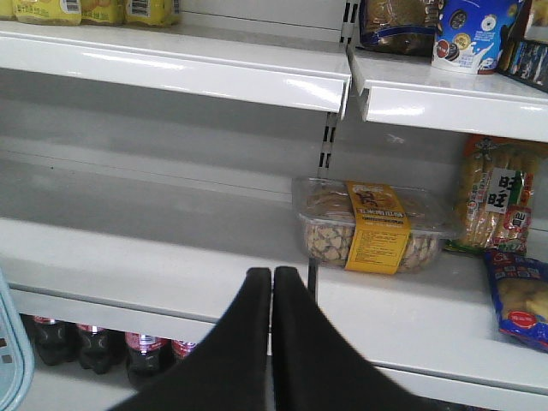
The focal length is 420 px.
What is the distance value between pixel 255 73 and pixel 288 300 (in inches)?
12.00

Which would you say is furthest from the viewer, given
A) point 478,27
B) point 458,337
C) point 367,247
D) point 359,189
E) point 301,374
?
point 359,189

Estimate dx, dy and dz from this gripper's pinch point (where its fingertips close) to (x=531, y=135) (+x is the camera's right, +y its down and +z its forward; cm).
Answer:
(20.3, -7.8, 21.7)

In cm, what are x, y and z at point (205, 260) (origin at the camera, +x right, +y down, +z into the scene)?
(-10.1, 9.6, 61.3)

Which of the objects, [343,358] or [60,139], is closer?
[343,358]

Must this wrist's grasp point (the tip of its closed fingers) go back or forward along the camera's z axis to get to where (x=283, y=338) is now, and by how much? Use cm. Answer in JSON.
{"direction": "back", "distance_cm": 3.6}

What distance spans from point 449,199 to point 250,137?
0.372 metres

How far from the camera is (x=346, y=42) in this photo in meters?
0.684

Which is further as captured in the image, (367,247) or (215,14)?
(215,14)

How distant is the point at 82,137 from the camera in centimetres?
82.0

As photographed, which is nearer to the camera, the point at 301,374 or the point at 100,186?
the point at 301,374

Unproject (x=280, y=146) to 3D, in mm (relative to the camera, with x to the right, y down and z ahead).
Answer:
(9, -89, 770)

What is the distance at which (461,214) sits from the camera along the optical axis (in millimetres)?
694

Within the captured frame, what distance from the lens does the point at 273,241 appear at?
68.3 centimetres

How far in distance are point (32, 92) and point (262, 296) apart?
33.86 inches

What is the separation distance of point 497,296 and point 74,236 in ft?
1.996

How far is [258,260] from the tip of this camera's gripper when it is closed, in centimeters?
51.1

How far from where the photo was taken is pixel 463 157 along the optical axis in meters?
0.712

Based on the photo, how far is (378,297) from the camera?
57.1cm

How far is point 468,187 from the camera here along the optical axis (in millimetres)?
687

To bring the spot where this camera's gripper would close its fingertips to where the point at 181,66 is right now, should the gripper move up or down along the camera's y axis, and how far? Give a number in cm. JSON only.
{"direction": "up", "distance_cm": 14.5}

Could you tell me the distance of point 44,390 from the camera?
2.420ft

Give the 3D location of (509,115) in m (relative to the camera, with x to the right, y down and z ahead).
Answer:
(0.184, -0.064, 0.335)

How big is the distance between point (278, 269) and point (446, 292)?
0.553 metres

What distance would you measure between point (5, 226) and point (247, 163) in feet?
1.325

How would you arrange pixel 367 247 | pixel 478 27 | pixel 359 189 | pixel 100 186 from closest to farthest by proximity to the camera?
1. pixel 478 27
2. pixel 367 247
3. pixel 359 189
4. pixel 100 186

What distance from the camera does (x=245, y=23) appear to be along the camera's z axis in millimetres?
689
